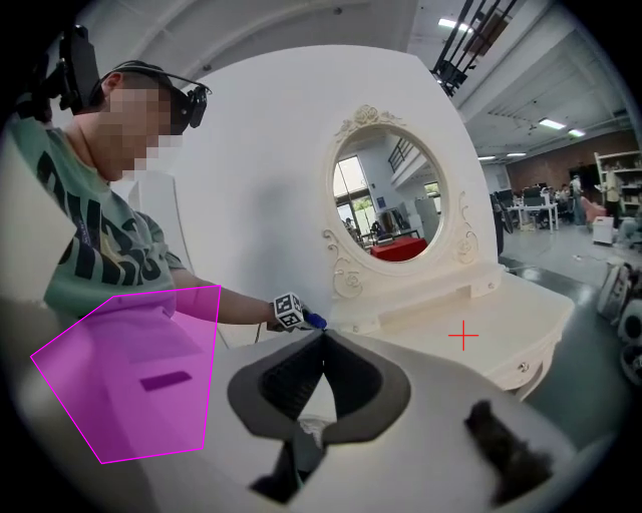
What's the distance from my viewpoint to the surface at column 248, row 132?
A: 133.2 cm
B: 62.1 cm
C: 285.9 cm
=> B
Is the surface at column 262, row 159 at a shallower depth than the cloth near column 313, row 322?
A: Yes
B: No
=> B
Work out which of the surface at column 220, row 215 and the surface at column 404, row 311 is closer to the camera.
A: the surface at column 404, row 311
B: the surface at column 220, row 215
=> A
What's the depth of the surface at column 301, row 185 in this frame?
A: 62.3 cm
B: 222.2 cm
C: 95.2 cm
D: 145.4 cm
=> A
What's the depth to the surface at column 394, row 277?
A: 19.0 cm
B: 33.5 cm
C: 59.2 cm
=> C
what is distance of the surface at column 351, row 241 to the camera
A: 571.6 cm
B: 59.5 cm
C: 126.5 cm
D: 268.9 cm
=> B
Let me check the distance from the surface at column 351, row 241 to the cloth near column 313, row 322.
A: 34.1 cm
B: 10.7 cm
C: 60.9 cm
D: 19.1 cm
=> A
